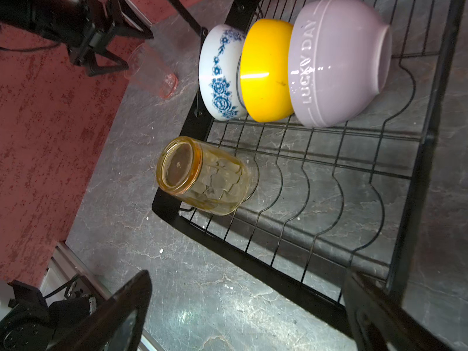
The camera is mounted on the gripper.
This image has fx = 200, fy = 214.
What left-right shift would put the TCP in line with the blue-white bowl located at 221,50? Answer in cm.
That's 2.3 cm left.
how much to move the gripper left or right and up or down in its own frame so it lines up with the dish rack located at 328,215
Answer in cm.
The gripper should go 10.0 cm right and 5.8 cm down.
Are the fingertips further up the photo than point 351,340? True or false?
True.
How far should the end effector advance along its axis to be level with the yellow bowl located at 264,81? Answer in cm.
Looks like 16.2 cm.
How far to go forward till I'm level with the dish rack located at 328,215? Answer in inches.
About 4.7 in along the axis.
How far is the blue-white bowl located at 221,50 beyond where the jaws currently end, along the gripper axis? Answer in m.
About 0.205 m along the axis.
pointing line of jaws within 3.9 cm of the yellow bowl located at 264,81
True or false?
false
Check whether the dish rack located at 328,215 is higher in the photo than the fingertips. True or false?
True.
